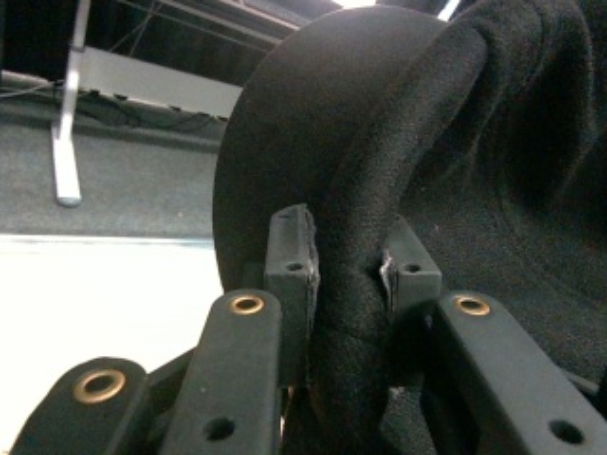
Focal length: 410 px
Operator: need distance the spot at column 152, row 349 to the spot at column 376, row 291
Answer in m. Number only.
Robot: 0.38
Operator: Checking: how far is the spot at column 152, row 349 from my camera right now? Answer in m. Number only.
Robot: 0.41
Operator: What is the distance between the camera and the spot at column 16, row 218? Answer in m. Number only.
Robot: 1.21
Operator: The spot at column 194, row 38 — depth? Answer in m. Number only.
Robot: 1.67
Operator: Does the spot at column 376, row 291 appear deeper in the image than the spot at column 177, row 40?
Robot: no
